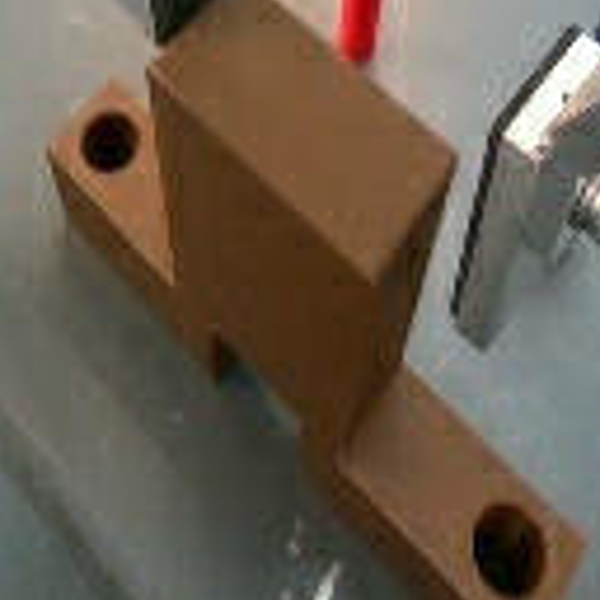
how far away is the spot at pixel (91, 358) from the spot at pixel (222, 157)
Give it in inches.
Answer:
4.3
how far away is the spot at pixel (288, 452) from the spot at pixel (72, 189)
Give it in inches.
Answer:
3.7
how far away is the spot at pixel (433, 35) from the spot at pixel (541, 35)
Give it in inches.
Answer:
1.7
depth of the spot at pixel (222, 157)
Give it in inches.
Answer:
5.9
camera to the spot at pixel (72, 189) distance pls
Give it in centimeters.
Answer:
23.4
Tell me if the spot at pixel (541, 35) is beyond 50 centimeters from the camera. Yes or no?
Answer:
No
